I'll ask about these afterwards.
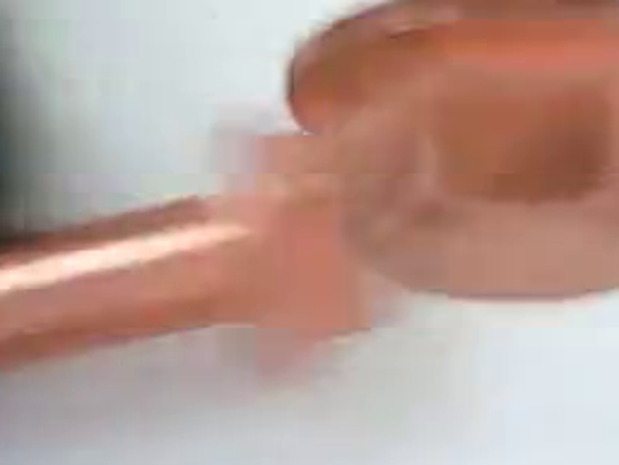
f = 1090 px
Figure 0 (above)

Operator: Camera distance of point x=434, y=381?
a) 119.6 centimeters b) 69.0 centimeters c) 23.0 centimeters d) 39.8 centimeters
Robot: c
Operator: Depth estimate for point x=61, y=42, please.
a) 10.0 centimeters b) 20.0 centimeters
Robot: b
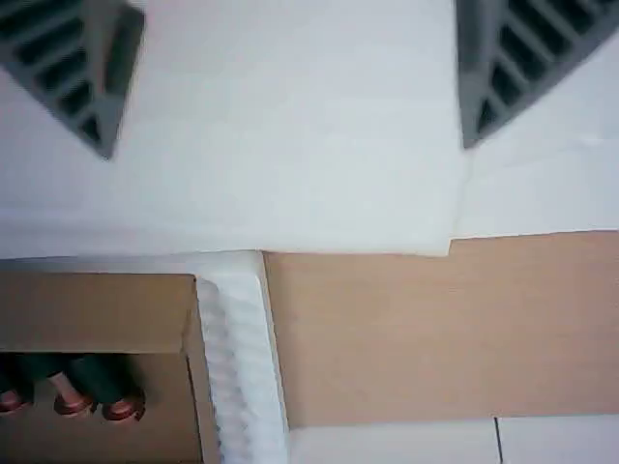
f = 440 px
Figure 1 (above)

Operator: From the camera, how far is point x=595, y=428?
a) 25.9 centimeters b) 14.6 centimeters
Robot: a
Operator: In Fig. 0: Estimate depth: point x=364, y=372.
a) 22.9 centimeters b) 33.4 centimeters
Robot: a
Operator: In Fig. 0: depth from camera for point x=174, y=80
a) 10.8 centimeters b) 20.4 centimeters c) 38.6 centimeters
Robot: b
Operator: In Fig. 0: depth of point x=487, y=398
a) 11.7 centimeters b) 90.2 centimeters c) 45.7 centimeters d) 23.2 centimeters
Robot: d
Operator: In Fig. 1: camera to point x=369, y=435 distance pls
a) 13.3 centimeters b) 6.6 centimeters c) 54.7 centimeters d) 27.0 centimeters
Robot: d
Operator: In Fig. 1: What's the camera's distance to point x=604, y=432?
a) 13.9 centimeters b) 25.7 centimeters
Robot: b
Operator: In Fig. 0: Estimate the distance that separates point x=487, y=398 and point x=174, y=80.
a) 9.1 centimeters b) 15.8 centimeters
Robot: a
